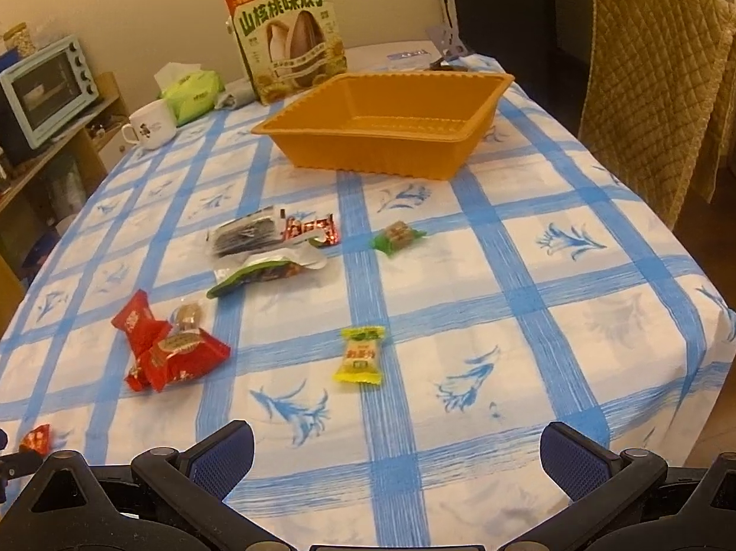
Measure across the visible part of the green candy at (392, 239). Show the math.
Real span ≈ 3.9 cm
Endpoints: (375, 249), (413, 228)
Span in pixels = √((413 - 375)² + (249 - 228)²) = 43 px
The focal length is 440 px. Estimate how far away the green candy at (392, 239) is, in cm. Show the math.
Depth = focal length · real span / span in pixels = 440 · 3.9 / 43 = 39.9 cm
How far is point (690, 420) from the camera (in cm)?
31.7
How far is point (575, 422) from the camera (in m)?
0.251
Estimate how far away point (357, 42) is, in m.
1.303
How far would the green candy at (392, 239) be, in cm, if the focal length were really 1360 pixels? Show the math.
Depth = focal length · real span / span in pixels = 1360 · 3.9 / 43 = 123.3 cm
